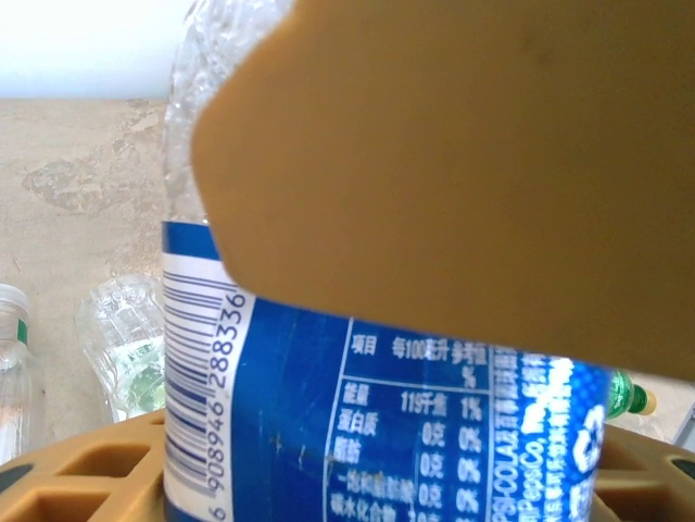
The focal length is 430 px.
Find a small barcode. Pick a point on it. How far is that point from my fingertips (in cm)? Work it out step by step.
Where the fingertips would meet: pixel (346, 412), depth: about 9.4 cm
Small barcode: pixel (193, 299), depth: about 5.3 cm
Forward = object depth - fingertip depth = 5.3 - 9.4 = -4.1 cm
Right of the fingertips: about -2.0 cm
Down from the fingertips: about -2.9 cm
Straight-line distance = sqrt(forward^2 + right^2 + down^2) = sqrt((-4.1)^2 + (-2.0)^2 + (-2.9)^2) = 5.4 cm
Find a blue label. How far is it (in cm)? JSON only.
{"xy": [363, 421], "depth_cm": 4.7}
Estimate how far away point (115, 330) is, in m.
0.271
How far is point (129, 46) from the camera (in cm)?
52.4
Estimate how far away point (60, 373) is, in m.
0.307
